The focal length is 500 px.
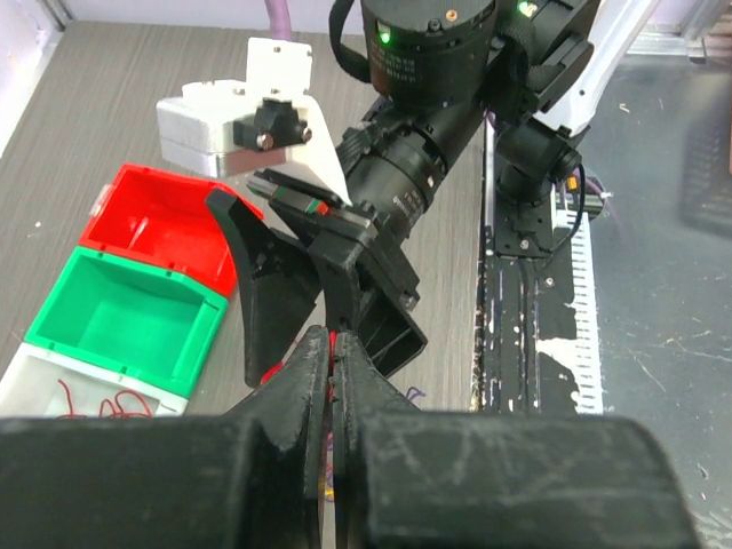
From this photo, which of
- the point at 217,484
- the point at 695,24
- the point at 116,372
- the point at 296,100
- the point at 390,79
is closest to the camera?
the point at 217,484

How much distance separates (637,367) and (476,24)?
0.49 m

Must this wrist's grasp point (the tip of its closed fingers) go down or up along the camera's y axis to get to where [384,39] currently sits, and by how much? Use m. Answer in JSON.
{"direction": "up", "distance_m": 0.114}

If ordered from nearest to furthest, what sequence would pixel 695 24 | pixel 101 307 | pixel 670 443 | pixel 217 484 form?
pixel 217 484, pixel 670 443, pixel 101 307, pixel 695 24

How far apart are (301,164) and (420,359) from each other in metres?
0.41

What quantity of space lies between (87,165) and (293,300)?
569 millimetres

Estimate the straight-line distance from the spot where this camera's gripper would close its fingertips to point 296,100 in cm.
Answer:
9.1

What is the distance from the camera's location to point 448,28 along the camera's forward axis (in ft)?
0.62

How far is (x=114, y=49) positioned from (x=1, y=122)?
21.2 cm

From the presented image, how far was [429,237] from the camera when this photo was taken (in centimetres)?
63.8

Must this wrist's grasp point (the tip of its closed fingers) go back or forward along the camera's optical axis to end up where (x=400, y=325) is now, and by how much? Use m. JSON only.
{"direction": "forward", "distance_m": 0.110}

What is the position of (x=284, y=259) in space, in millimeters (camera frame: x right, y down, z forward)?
(-46, -9, 275)

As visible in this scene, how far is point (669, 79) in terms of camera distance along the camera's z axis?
733 millimetres

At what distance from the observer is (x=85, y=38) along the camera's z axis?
31.55 inches

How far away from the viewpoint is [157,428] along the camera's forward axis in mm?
33

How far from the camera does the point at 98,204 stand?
1.877ft

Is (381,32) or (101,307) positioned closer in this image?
(381,32)

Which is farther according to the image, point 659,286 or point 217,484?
point 659,286

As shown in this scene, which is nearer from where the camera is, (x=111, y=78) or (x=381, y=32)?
(x=381, y=32)

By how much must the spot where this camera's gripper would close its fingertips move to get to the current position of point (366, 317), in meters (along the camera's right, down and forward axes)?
(0.012, 0.002, 0.096)

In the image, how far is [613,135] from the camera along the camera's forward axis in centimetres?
69.5

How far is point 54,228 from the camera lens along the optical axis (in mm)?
652

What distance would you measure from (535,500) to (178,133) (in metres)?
0.18

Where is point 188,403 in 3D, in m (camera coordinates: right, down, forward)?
(-0.205, 0.148, 0.556)

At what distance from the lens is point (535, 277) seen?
2.006 feet

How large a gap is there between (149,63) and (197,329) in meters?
0.49

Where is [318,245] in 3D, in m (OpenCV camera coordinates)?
(-0.020, -0.012, 0.207)
